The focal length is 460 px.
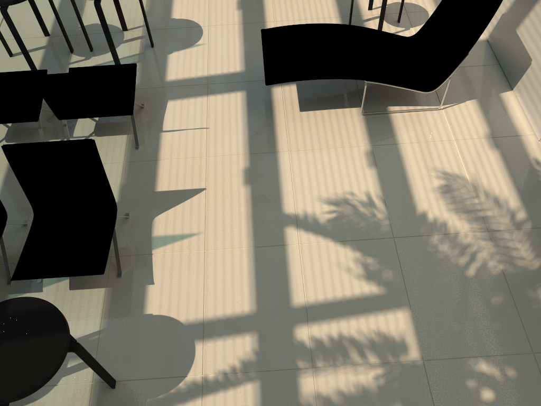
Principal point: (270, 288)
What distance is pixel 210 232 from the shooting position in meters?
4.09

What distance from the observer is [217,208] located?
423 cm

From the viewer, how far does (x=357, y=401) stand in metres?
3.29

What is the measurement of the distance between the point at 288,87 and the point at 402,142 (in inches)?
56.3

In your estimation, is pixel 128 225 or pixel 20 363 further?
pixel 128 225

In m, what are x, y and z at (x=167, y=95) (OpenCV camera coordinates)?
(-1.14, -2.13, 5.07)

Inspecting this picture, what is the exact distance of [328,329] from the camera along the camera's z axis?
3.58m

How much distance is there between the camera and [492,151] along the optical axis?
14.7ft

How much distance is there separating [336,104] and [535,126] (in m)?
1.99

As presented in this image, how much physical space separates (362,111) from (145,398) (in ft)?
11.5

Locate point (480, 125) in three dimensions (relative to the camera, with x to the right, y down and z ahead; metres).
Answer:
(2.13, -1.65, 4.66)

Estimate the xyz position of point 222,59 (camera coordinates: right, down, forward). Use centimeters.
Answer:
(-56, -267, 536)

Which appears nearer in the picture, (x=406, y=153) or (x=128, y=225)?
(x=128, y=225)

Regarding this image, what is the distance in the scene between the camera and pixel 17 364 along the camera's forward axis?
8.82 feet

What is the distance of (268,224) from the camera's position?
411 cm

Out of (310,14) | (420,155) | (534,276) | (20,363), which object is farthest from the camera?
(310,14)

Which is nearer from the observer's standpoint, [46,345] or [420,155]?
[46,345]

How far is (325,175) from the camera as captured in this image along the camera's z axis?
4.39 meters

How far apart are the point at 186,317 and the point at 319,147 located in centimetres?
220

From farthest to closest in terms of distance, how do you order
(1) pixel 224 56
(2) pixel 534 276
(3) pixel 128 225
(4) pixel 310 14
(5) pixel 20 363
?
(4) pixel 310 14 → (1) pixel 224 56 → (3) pixel 128 225 → (2) pixel 534 276 → (5) pixel 20 363

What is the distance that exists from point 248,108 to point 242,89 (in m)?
0.32

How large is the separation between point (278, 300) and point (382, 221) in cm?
121

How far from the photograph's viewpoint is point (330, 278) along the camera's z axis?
381cm
